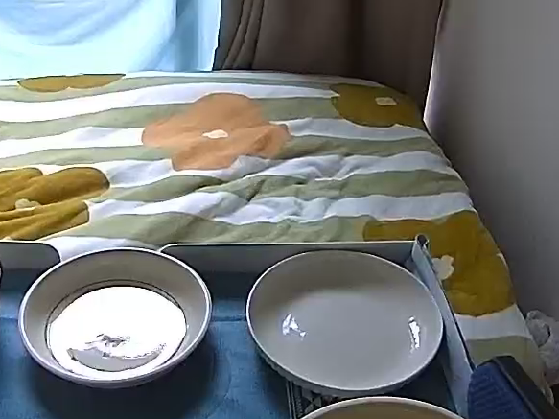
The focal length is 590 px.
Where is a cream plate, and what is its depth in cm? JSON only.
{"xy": [346, 323], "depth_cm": 53.0}
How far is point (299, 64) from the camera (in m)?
1.559
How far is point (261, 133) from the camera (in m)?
1.183
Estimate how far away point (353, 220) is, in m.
0.962
